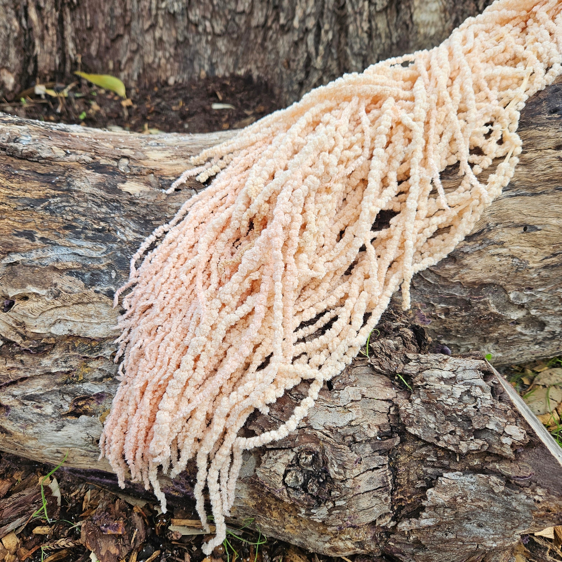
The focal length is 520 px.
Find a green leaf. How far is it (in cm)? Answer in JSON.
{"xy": [105, 82], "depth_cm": 77.6}
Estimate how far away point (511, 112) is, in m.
0.445
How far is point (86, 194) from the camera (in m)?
0.479
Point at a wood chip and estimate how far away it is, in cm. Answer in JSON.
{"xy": [190, 529], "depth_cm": 47.8}
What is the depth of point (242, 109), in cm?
82.3
